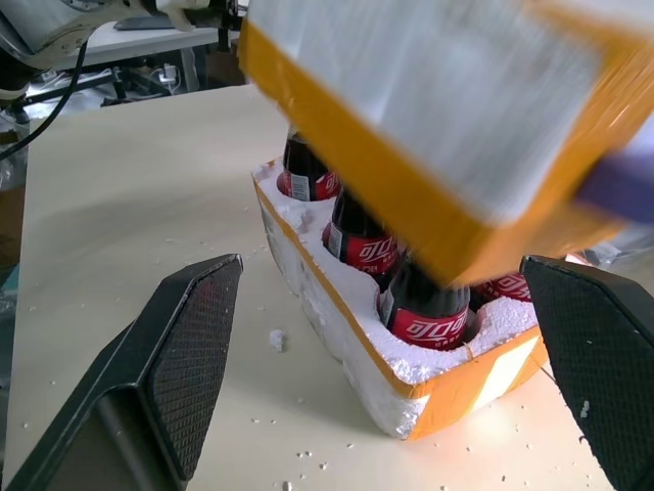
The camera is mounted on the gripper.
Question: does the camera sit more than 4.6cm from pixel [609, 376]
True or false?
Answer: True

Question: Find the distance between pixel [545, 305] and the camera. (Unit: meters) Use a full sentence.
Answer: The camera sees pixel [545, 305] at a depth of 0.093m.

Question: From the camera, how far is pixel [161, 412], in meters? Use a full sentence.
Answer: In camera coordinates, pixel [161, 412] has a depth of 0.061m.

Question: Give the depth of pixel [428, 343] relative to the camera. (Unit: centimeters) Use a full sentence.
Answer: The camera is separated from pixel [428, 343] by 22.9cm.

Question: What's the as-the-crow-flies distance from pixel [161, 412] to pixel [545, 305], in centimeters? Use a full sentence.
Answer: The distance separating pixel [161, 412] and pixel [545, 305] is roughly 8.3cm.

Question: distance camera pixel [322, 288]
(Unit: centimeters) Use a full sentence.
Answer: In this image, the depth of pixel [322, 288] is roughly 28.2cm.

